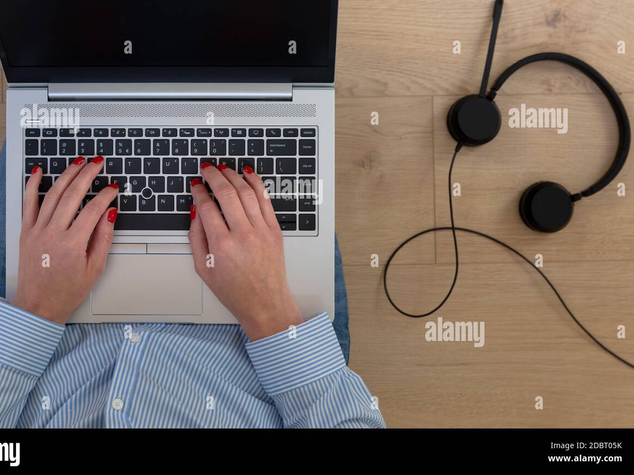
Question: How far does the headset headband lie from the point of view of this shot? I need it in millimeters. No need to be exact.
Answer: It's about 712 mm away.

Question: For the headset at column 487, row 126 and the laptop keyboard, which is farther from the camera?
Answer: The headset is the more distant one.

Question: If I'm looking through this camera, how far away is point column 195, row 224? I need it in millimeters. No need to be exact.
Answer: About 556 mm.

